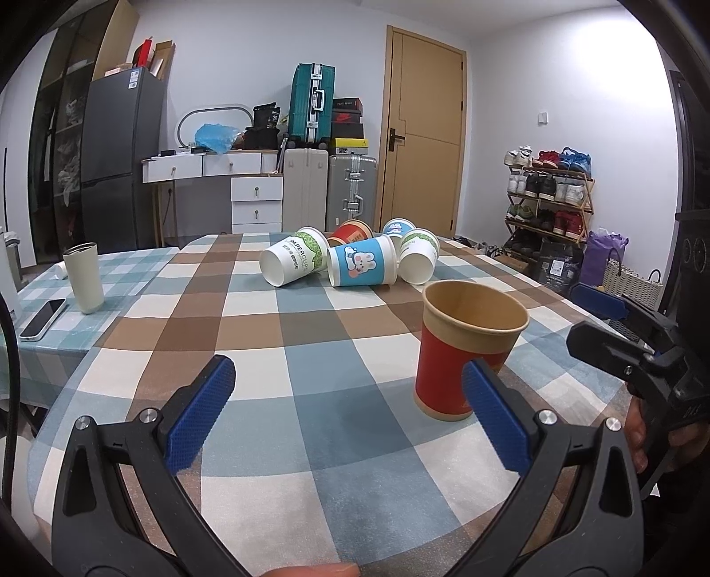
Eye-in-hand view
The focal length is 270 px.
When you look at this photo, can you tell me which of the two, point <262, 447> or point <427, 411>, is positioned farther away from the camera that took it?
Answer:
It's point <427, 411>.
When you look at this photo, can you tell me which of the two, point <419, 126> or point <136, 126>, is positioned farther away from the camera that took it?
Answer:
It's point <419, 126>.
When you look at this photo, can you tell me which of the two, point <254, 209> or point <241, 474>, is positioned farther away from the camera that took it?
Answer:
It's point <254, 209>.
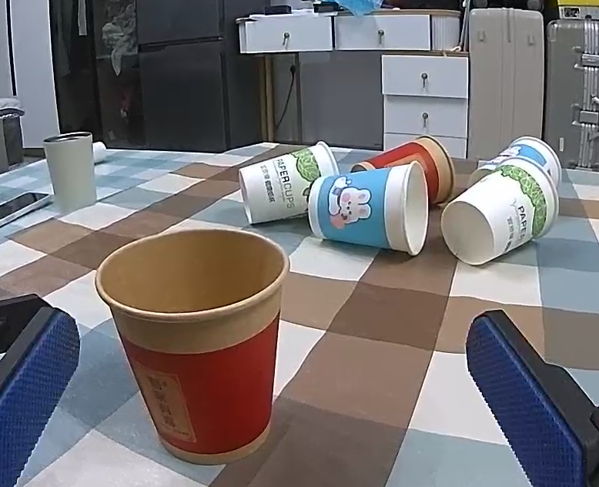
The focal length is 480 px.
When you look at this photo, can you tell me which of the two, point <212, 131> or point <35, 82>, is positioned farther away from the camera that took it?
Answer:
It's point <35, 82>.
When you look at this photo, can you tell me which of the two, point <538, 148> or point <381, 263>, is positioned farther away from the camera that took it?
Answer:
It's point <538, 148>.
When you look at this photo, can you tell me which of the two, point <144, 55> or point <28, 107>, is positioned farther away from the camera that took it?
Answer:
It's point <28, 107>.
